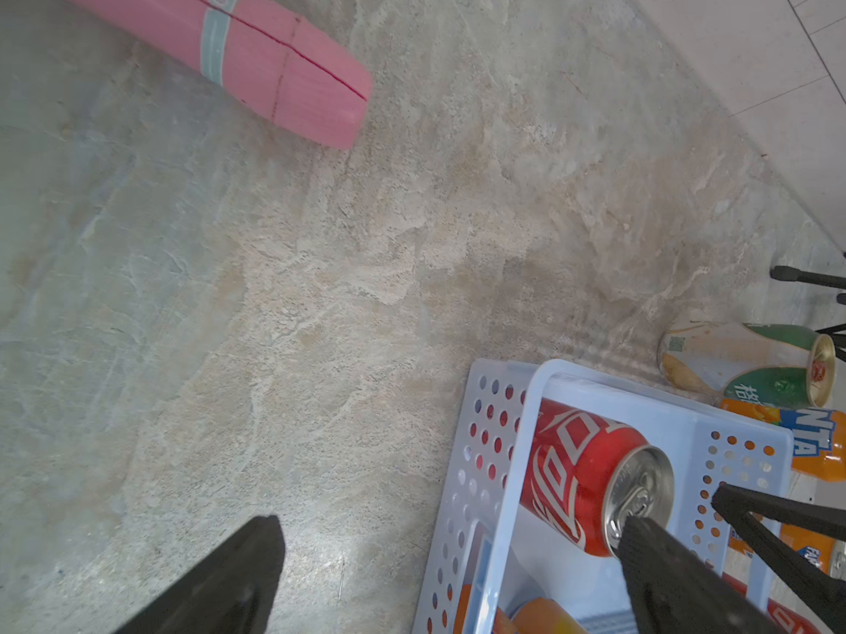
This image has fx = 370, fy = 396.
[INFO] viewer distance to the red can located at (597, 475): 16.8 centimetres.
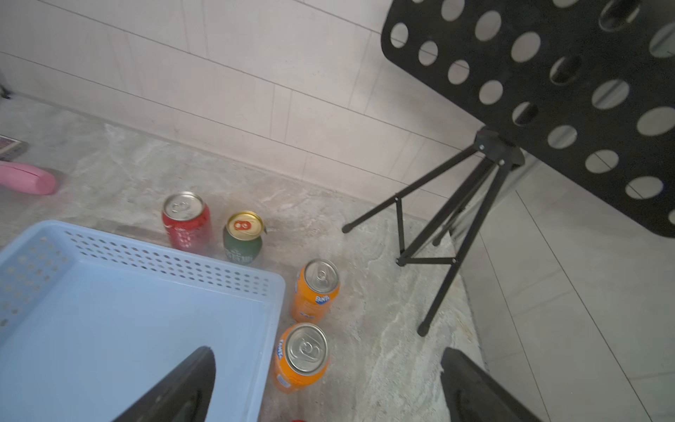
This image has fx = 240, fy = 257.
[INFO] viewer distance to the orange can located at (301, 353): 27.7 centimetres.
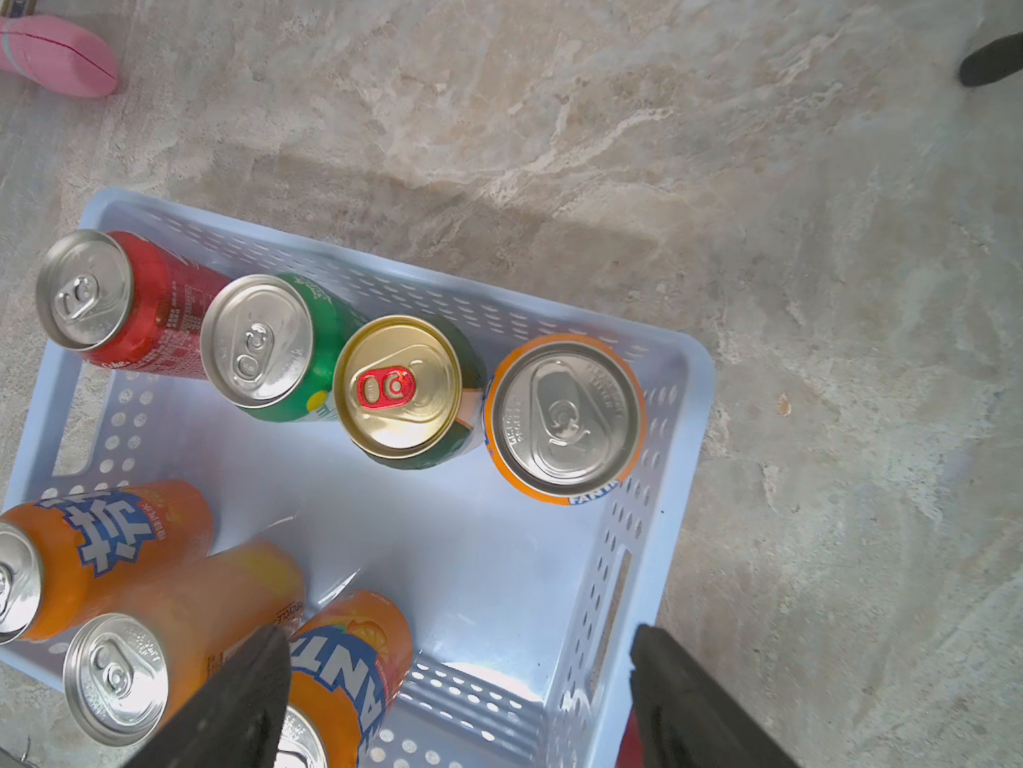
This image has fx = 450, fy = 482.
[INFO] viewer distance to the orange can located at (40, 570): 21.4 centimetres.
